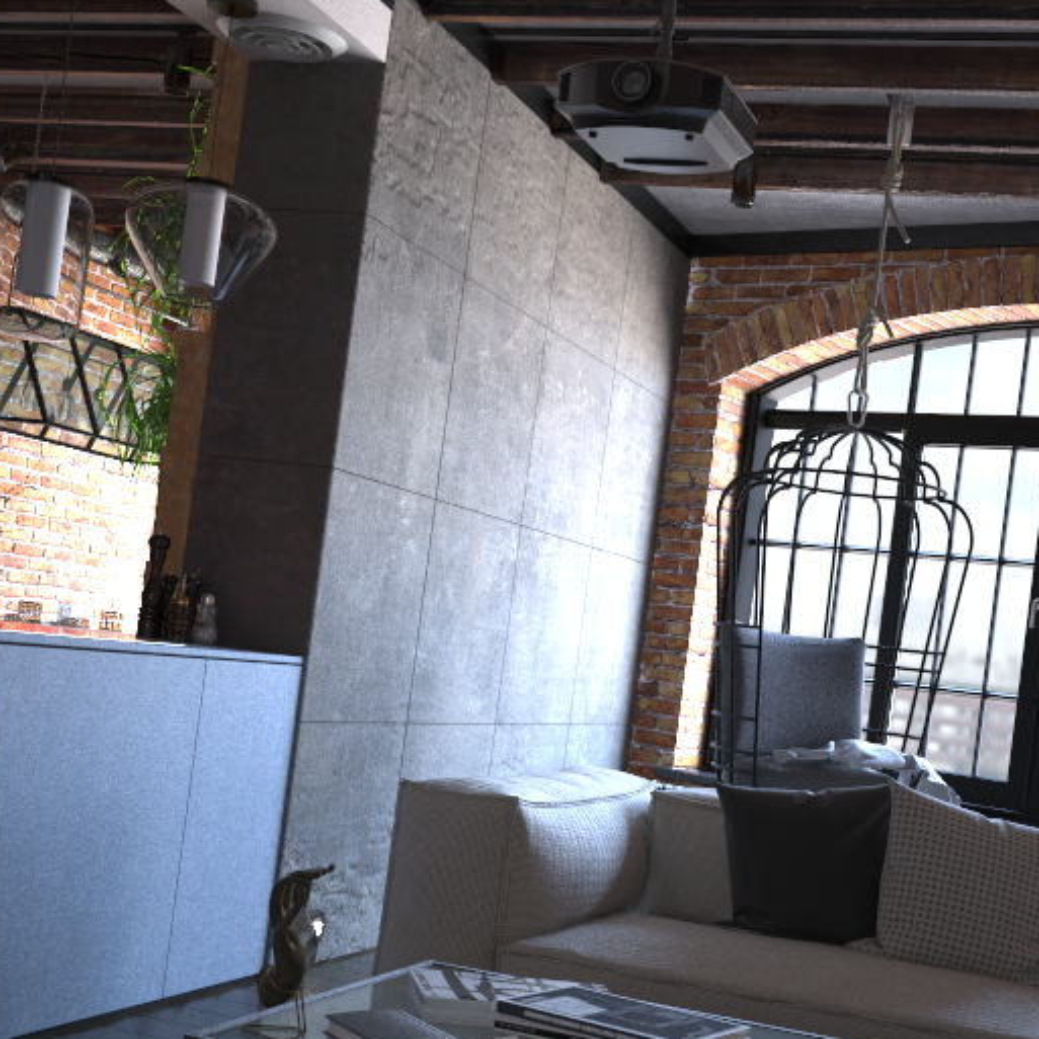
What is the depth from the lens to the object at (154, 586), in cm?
467.8
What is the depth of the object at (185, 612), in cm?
465.6
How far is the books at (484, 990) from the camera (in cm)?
264.4
